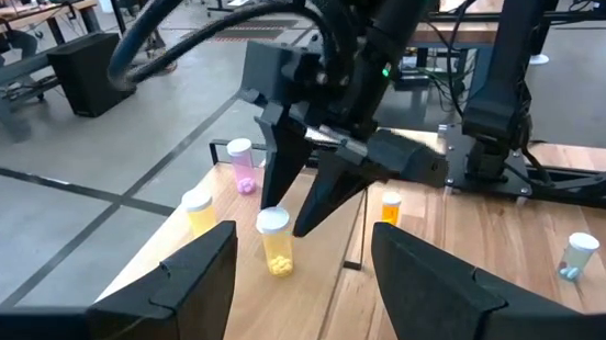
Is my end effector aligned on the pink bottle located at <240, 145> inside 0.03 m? no
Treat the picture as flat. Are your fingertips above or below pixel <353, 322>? above
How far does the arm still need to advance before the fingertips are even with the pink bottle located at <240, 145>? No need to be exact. 0.28 m
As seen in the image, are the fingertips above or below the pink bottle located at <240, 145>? below
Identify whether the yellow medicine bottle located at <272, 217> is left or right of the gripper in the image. left
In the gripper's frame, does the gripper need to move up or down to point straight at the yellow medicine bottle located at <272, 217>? down
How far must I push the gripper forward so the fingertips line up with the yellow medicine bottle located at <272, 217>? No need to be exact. 0.16 m
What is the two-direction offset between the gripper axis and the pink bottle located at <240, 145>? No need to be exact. 0.05 m left and 0.04 m down
